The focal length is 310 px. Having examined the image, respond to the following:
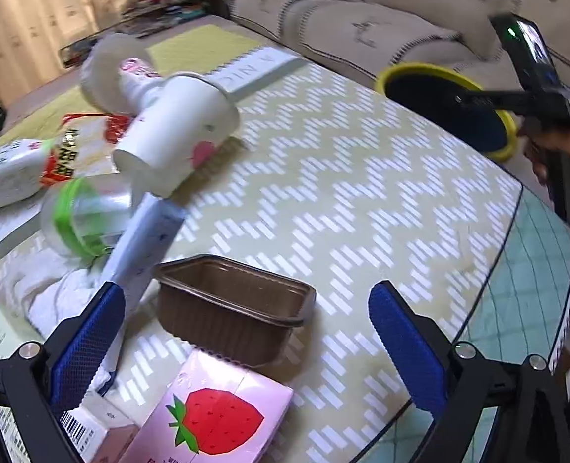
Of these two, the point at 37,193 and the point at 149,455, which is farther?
the point at 37,193

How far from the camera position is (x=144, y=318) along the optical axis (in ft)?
0.54

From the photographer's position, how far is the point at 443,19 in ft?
3.48

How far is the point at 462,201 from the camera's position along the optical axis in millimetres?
214

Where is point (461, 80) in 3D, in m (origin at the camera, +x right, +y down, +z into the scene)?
(0.312, -0.243, 0.411)

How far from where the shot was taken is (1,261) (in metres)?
0.18

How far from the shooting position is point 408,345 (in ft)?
0.28

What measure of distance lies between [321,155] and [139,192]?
0.464 feet

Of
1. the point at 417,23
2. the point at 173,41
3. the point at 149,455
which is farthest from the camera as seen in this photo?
the point at 417,23

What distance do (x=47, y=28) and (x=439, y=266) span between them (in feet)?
9.51

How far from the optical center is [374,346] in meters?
0.16

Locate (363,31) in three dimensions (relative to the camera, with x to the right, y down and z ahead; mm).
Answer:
(341, -774, 997)

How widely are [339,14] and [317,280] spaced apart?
134.8 cm

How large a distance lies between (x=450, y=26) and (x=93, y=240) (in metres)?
1.60

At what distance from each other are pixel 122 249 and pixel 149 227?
0.02m

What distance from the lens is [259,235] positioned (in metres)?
0.20

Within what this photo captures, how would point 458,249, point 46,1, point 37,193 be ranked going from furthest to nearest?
point 46,1, point 37,193, point 458,249

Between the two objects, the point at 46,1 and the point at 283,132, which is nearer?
the point at 283,132

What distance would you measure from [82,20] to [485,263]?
2.96m

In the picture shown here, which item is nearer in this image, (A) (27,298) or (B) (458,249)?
(A) (27,298)

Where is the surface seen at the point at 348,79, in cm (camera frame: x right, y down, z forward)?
(7.5, -16.6, 30.5)

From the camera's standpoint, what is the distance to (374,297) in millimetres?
114

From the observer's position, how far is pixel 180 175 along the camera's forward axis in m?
0.20
